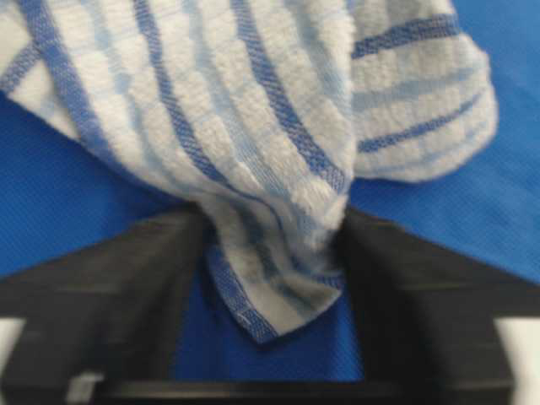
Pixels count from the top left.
Prompt: At which pixel can you see the towel, and how far away, in millimetres? If something is missing from the image, reply 'skip'.
Response: <270, 278>, 144 mm

